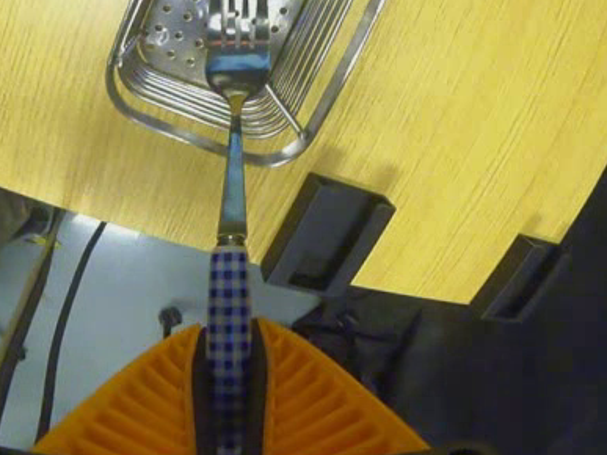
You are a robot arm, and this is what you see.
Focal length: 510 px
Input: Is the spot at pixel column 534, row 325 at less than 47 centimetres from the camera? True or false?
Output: False
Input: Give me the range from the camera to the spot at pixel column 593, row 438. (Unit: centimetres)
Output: 48.8 centimetres
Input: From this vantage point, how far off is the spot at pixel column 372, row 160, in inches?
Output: 11.7 inches
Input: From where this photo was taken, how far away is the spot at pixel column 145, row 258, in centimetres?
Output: 108.9 centimetres
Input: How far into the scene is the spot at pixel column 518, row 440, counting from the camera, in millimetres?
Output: 594 millimetres
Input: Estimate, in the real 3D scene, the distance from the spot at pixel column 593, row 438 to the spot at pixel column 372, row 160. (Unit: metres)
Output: 0.500 metres
